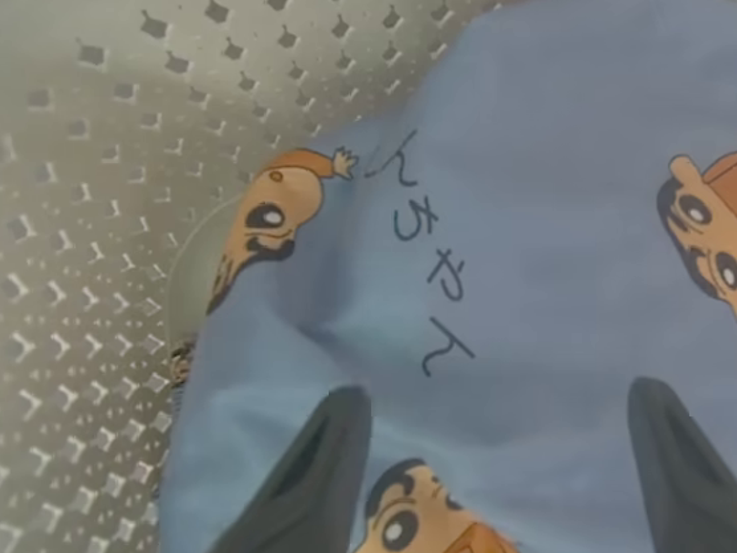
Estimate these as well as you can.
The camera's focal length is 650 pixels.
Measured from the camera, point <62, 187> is 150 millimeters away.
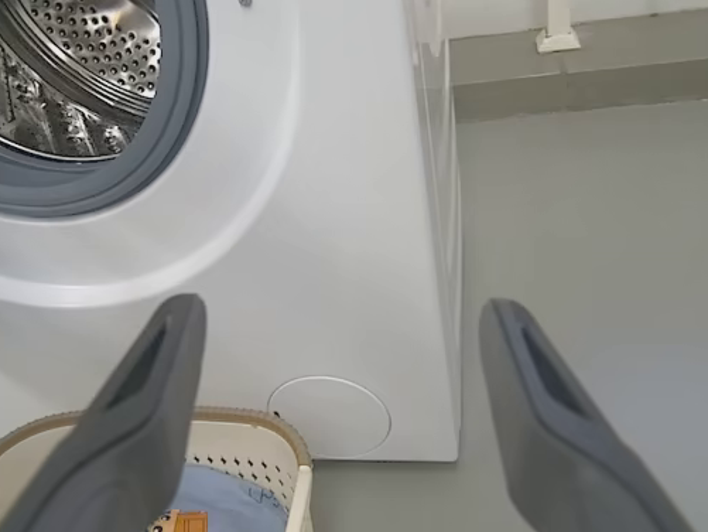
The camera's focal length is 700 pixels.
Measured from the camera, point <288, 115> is 429 millimeters away.
